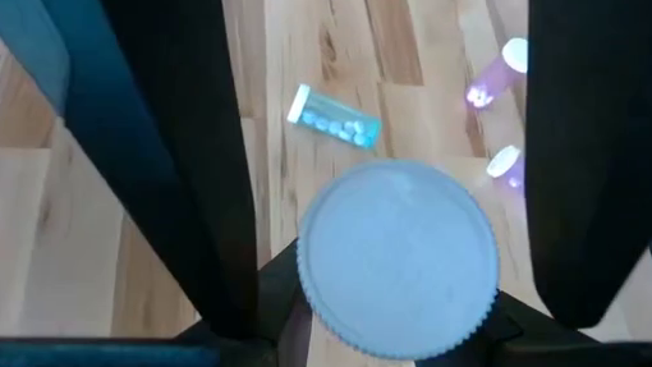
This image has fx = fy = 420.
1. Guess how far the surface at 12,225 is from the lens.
It's 8.8 in away.
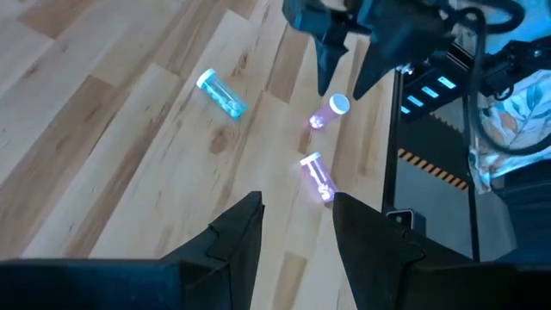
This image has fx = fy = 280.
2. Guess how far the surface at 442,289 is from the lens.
It's 1.9 in away.
